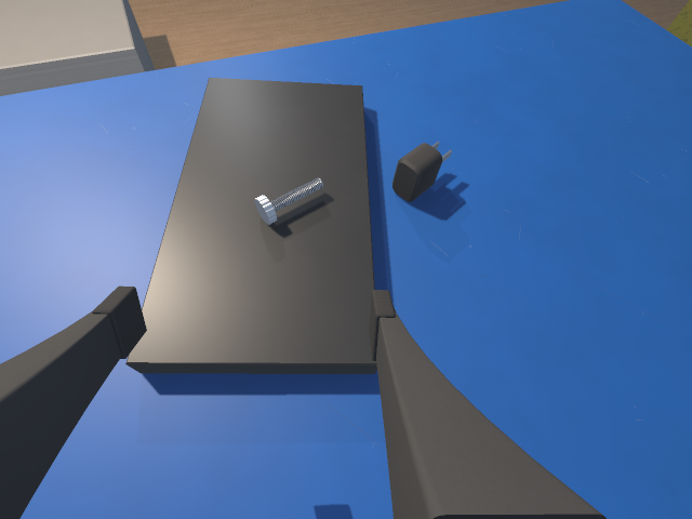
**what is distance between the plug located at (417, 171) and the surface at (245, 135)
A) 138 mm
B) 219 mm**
A

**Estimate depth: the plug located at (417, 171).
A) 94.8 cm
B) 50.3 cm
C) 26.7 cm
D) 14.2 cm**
C

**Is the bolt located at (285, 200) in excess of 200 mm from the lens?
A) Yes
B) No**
A

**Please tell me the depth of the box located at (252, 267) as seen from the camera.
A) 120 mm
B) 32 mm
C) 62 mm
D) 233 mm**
D

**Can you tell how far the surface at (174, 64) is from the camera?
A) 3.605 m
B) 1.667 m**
B

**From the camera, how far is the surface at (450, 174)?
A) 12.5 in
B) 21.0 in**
A

